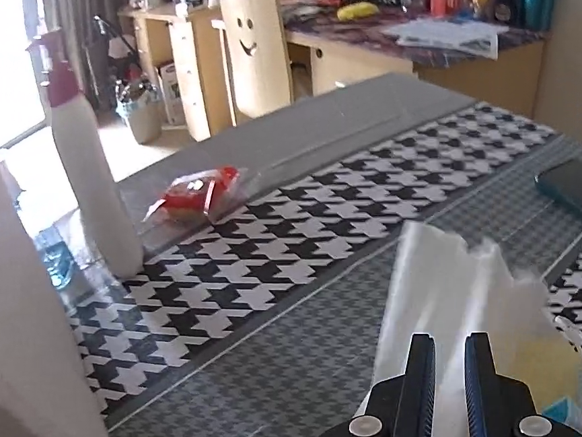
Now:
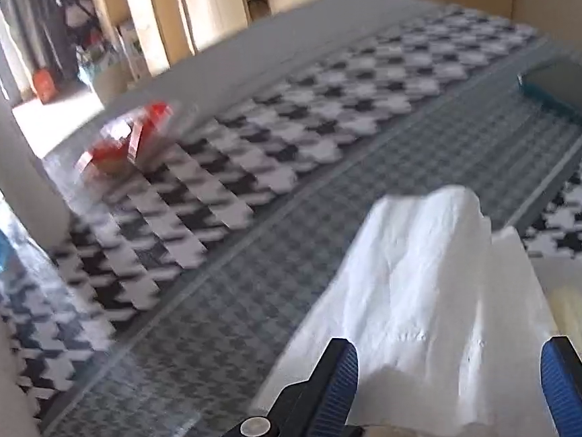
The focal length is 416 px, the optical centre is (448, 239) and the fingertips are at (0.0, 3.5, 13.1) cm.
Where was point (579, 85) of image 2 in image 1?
out of view
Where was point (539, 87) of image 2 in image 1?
[552, 186]
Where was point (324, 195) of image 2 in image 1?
[374, 265]
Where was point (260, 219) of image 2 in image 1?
[321, 279]
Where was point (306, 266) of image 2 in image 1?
[359, 321]
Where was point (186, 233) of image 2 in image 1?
[256, 282]
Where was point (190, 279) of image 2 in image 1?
[260, 320]
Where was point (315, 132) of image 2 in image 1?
[365, 211]
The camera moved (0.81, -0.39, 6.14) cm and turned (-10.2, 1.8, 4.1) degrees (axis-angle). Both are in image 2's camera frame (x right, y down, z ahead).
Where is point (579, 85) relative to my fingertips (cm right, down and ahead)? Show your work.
In image 1: out of view, so can't triangulate
Depth by eye ≈ 30.1 cm
Right of the camera ≈ 10.4 cm
Down from the camera ≈ -12.2 cm
Offset = (right, down, depth) − fingertips = (10.4, -12.2, 30.1) − (0.0, 3.5, 13.1) = (10.4, -15.7, 17.0) cm
Between the fingers? no
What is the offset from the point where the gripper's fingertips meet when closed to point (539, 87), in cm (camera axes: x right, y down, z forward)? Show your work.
In image 1: (552, 186)
Lens distortion: too large to triangulate
Depth by eye ≈ 29.2 cm
Right of the camera ≈ 6.9 cm
Down from the camera ≈ -11.4 cm
Offset = (right, down, depth) − fingertips = (6.9, -11.4, 29.2) − (0.0, 3.5, 13.1) = (6.9, -14.9, 16.1) cm
Between the fingers? no
